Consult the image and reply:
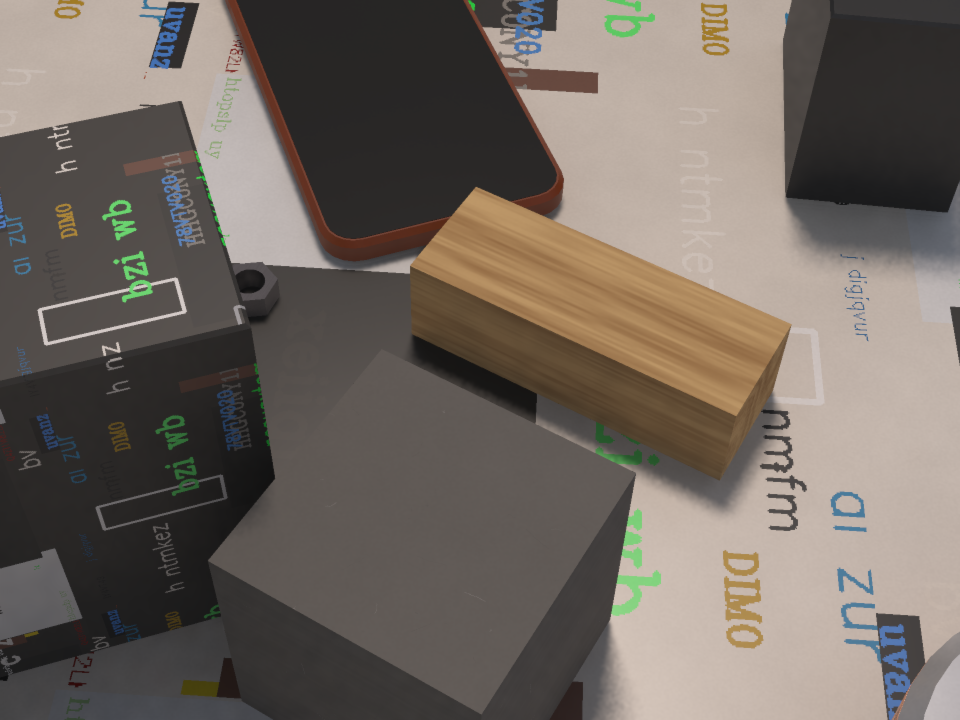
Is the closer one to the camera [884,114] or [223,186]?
[884,114]

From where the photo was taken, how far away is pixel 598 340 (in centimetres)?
35.2

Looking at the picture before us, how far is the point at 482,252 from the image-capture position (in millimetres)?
368

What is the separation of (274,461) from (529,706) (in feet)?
0.324

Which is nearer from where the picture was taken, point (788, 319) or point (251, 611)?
point (251, 611)

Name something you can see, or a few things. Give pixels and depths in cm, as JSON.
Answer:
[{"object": "nut", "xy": [260, 280], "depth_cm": 39.2}, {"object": "cube", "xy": [422, 561], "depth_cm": 27.7}]

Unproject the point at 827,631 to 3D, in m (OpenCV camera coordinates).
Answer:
(0.077, 0.060, 0.335)

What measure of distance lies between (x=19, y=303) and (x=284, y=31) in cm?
20.3

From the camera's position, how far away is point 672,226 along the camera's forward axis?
41.1cm

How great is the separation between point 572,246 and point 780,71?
0.121 meters

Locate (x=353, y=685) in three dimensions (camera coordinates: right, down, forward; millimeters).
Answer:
(-24, 61, 281)

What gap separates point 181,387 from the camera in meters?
0.269

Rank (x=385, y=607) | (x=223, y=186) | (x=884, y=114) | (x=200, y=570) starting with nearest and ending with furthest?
1. (x=385, y=607)
2. (x=200, y=570)
3. (x=884, y=114)
4. (x=223, y=186)

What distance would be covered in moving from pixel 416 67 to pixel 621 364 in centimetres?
13.4

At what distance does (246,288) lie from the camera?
394 millimetres

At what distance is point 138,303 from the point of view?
0.868 ft

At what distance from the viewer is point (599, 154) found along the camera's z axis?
42.8 cm

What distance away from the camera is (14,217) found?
0.277m
